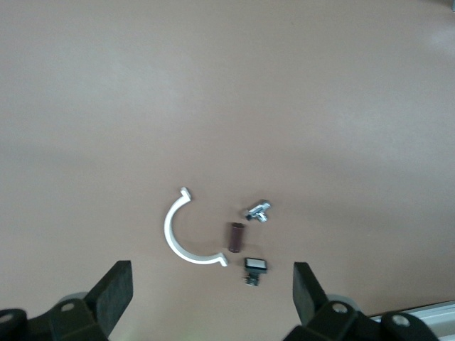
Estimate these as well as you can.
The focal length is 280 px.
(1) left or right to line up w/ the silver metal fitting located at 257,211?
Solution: To line up with the silver metal fitting located at 257,211, the gripper must shift right.
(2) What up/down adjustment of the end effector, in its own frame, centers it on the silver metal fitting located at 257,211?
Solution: The up/down move of the end effector in its own frame that lines it up with the silver metal fitting located at 257,211 is 58 mm down.
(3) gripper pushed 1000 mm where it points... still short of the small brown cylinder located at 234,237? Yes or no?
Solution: no
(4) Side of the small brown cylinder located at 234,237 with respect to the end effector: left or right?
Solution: In the photo, the small brown cylinder located at 234,237 is found to the right of the gripper.
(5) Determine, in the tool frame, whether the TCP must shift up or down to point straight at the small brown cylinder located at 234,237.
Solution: To aim directly at the small brown cylinder located at 234,237, the end effector must shift, in its own frame, down.
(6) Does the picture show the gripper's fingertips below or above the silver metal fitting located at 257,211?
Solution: The gripper's fingertips appear below the silver metal fitting located at 257,211 in the picture.
